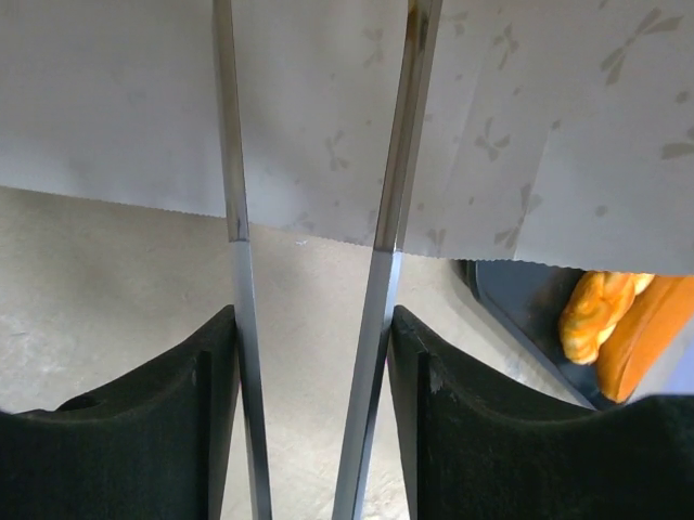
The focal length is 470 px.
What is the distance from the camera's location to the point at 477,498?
6.8 centimetres

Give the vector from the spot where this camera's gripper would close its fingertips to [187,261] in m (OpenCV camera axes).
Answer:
(-0.058, -0.017, 0.047)

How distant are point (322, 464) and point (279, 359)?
0.09 meters

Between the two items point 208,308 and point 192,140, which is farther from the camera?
point 208,308

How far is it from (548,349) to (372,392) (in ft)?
1.04

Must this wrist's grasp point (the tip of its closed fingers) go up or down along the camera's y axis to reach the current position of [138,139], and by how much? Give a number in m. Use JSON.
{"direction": "up", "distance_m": 0.063}

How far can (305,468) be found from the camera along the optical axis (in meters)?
0.28

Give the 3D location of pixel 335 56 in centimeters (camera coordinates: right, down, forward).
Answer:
(-0.5, -8.5, 19.7)

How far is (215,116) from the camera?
18.6cm

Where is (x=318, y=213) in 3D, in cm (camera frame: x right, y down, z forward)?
(-1.4, -2.1, 21.9)

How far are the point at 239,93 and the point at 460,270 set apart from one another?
184mm

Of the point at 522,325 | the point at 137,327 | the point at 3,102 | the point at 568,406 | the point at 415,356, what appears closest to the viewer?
the point at 568,406

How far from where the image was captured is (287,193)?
0.21 meters

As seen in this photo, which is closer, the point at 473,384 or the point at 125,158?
the point at 473,384

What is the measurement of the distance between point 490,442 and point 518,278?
1.003ft

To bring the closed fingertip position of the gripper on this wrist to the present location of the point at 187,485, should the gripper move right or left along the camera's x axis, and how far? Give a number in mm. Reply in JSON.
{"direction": "left", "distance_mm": 19}

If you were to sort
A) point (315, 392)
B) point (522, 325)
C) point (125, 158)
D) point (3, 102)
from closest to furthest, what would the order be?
1. point (3, 102)
2. point (125, 158)
3. point (315, 392)
4. point (522, 325)

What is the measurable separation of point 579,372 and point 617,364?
3.6cm

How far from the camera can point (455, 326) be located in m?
0.32

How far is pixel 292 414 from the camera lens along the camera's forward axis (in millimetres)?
257

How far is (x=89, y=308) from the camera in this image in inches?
6.98

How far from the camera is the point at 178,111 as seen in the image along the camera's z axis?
0.18 m

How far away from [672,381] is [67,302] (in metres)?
0.74

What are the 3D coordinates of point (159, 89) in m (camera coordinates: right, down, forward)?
(-0.070, -0.064, 0.171)

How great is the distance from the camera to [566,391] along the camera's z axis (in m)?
0.45

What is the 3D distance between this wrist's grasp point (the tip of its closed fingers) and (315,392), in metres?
0.13

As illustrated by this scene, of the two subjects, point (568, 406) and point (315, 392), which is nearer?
point (568, 406)
